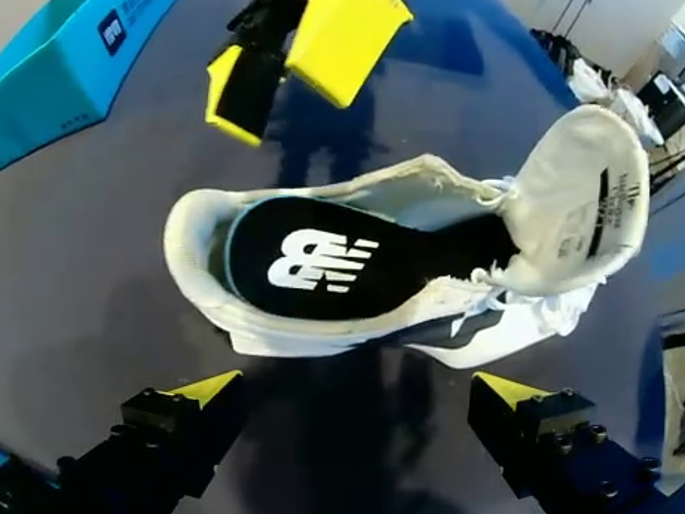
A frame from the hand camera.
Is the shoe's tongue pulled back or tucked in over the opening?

Pulled back

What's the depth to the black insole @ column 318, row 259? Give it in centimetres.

15.4

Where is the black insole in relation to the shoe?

The black insole is inside the shoe.

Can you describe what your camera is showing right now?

A white shoe with a black insole lies on a dark grey surface, with black and yellow gripper parts around it and part of a blue box at the upper left.

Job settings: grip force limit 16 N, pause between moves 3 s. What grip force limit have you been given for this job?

The grip force limit is 16 N.

